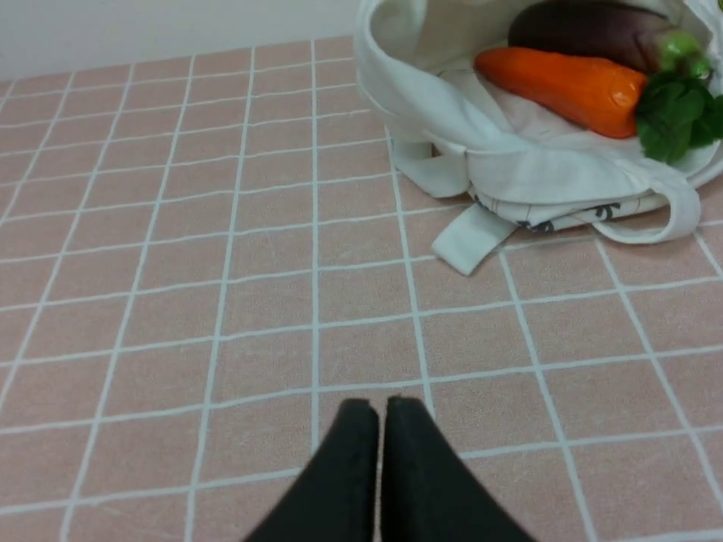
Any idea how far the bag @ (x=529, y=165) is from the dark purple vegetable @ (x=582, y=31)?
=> 14.9 centimetres
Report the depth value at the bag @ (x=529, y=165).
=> 30.3 centimetres
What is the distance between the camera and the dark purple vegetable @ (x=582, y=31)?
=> 40.4 centimetres
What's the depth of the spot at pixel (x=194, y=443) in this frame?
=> 27.7 centimetres
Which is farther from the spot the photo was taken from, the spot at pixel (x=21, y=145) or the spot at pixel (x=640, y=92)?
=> The spot at pixel (x=21, y=145)
